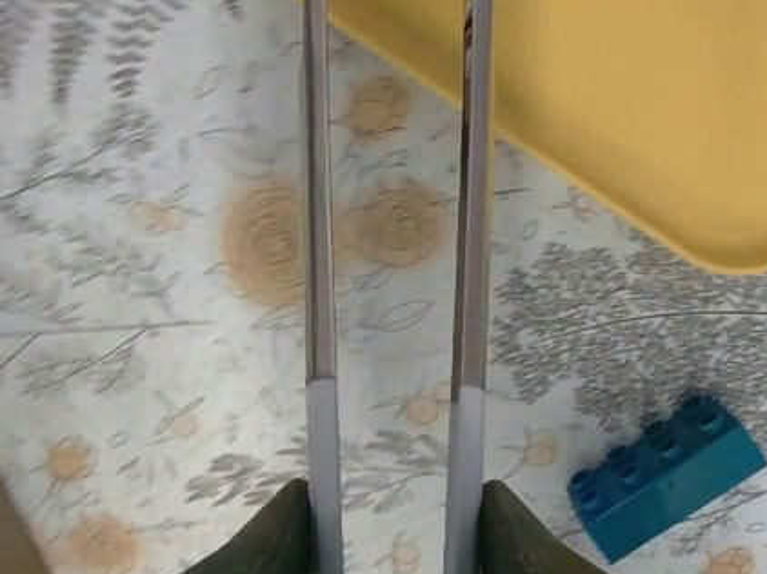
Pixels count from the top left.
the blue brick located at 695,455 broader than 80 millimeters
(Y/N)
N
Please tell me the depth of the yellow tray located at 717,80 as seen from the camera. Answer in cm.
25
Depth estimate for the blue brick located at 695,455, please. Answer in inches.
10
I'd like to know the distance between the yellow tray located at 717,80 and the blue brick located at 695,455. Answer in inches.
5
